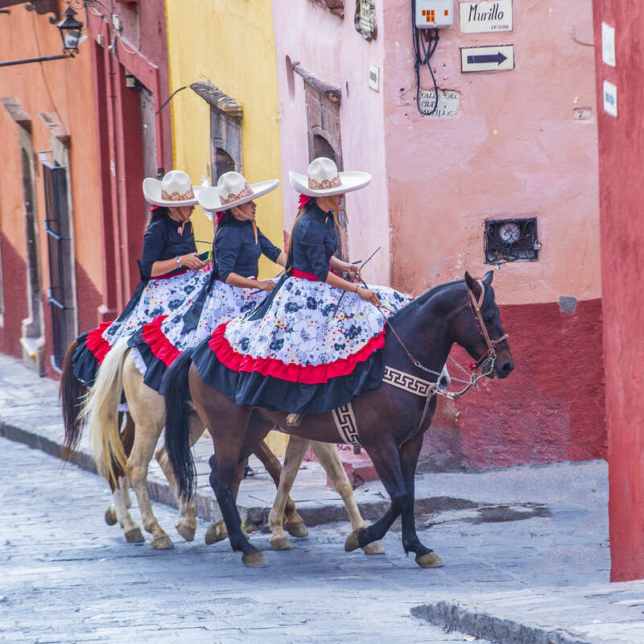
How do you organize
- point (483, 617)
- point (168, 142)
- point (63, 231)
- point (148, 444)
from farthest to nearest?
point (63, 231), point (168, 142), point (148, 444), point (483, 617)

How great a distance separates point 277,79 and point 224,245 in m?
7.01

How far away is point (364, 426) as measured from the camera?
1648 centimetres

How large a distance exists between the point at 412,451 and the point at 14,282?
2798cm

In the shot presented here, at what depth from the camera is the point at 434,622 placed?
13.2 m

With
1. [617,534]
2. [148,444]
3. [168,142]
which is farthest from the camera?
[168,142]

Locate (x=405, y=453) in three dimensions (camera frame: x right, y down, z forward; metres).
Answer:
(0.48, 0.77, 16.70)

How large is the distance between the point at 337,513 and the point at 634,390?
5.64 m

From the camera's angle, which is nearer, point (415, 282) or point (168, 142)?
point (415, 282)

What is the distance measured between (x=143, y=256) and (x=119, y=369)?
905 mm

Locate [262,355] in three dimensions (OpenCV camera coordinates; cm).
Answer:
(-35, 20, 1680)

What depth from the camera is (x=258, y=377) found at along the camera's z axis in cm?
1684

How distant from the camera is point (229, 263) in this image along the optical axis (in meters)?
18.5

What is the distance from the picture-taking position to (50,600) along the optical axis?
1564cm

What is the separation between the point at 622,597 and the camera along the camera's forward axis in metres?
11.9

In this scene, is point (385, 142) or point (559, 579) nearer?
point (559, 579)

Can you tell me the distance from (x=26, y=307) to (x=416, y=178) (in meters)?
23.9

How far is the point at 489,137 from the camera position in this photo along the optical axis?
20.3 meters

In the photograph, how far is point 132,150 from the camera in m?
33.6

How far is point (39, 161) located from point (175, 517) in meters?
19.9

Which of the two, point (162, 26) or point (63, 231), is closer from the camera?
point (162, 26)

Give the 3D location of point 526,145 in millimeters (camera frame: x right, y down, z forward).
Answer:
(1449, -1254, 20375)

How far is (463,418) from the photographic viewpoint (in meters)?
20.6
